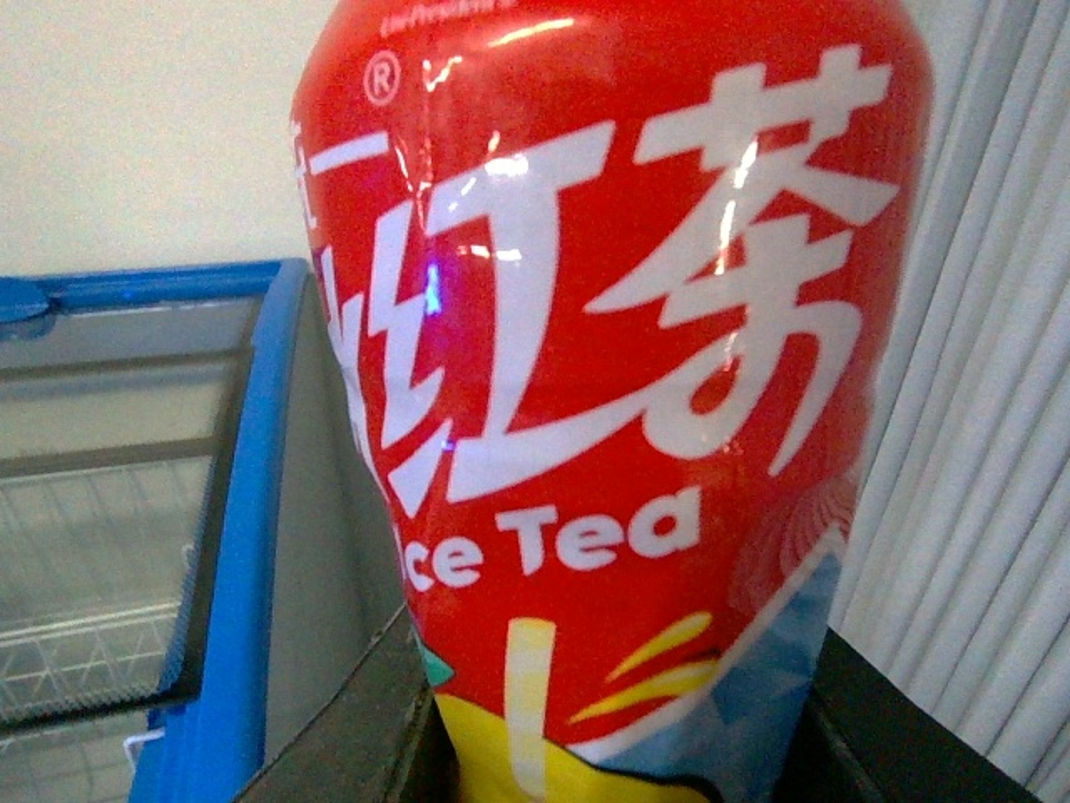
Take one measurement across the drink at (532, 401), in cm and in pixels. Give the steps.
True span ≈ 5.1 cm
Opposite edges: (348, 401), (870, 401)
Span in the image = 870 − 348 = 522 px
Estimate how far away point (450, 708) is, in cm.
7.0
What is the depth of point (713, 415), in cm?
5.7
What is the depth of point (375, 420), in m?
0.07
